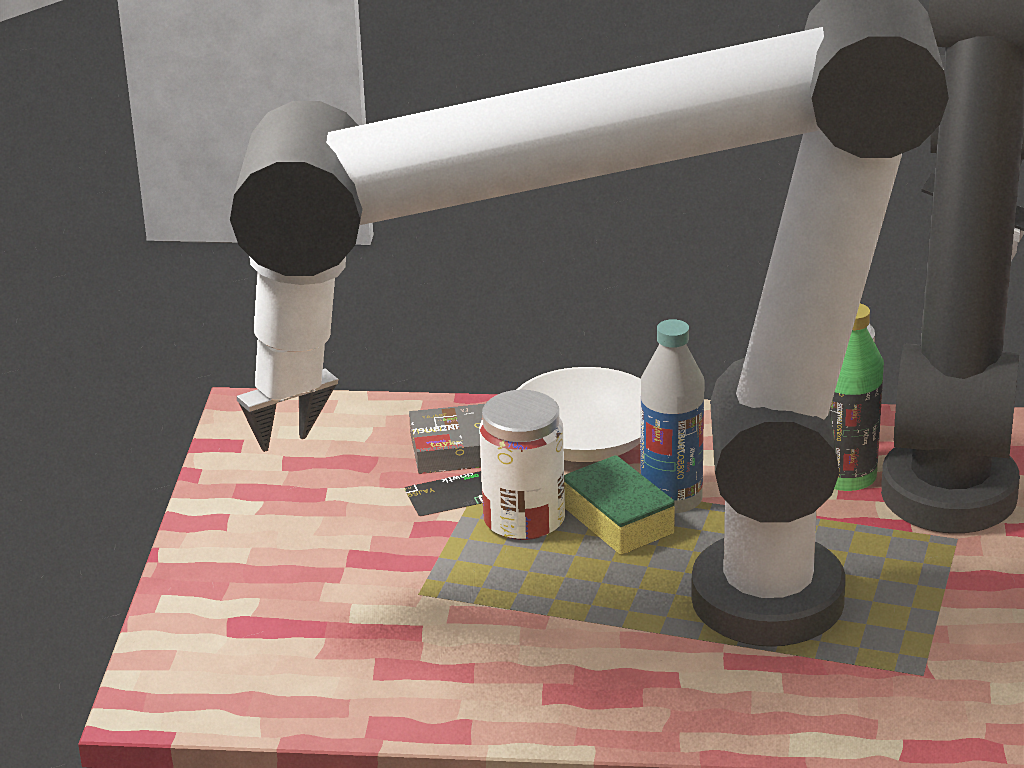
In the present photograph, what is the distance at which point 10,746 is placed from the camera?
3321 mm

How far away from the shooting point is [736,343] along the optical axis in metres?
4.185

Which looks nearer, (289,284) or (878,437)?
(289,284)

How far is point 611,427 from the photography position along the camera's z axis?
8.121ft

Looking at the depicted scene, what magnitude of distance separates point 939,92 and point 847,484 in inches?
22.92

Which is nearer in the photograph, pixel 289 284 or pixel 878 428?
pixel 289 284

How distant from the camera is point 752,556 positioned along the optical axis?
2.151 meters

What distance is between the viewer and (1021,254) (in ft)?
14.525

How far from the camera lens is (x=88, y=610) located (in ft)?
11.751

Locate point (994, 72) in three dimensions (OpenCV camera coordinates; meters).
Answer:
(0.435, -0.281, 2.180)

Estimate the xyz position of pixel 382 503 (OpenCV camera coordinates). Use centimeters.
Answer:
(-12.7, 11.7, 237.7)

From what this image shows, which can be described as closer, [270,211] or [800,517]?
[270,211]

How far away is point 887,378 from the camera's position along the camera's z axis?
407.4 centimetres

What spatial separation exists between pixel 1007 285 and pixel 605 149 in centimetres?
50.8

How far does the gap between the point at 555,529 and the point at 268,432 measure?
34.4 centimetres

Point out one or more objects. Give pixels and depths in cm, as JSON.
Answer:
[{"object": "bowl", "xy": [594, 410], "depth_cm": 249.7}, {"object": "jar", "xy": [522, 464], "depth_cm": 226.4}]

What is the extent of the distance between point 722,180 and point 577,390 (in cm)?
227.2

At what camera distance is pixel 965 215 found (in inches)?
87.31
